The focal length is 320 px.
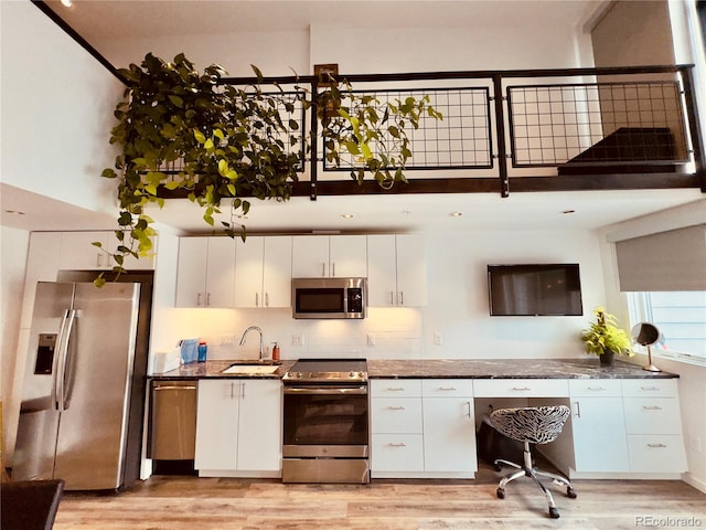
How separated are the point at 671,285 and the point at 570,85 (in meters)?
1.91

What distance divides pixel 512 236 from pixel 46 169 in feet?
13.5

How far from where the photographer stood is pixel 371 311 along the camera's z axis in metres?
3.60

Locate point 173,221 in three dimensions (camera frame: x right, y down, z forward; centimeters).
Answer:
(-172, -42, 307)

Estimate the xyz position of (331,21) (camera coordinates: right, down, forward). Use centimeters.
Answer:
(-25, -285, 376)

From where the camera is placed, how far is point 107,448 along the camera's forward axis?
2.64 metres

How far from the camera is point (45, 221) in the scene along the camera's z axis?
2670 mm

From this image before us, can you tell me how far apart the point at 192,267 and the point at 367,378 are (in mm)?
2129

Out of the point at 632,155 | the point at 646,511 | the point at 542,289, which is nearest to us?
the point at 646,511

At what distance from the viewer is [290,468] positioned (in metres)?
2.77

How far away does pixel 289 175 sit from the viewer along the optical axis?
98.9 inches

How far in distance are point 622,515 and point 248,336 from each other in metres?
3.54

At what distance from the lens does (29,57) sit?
1922 millimetres

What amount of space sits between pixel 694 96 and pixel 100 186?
185 inches

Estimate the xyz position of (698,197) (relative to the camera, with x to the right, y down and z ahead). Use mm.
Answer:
(2699, -529, 2500)

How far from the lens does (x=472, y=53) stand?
12.8 feet

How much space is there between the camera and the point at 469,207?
2.75 metres

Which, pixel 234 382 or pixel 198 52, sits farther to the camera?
pixel 198 52

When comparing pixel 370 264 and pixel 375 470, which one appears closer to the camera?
pixel 375 470

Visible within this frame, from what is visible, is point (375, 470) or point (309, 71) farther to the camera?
point (309, 71)

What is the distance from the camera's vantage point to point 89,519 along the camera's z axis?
2348 millimetres

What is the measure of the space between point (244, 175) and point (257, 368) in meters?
1.97

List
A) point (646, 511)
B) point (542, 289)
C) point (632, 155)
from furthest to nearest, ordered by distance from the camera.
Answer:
point (542, 289) > point (632, 155) > point (646, 511)
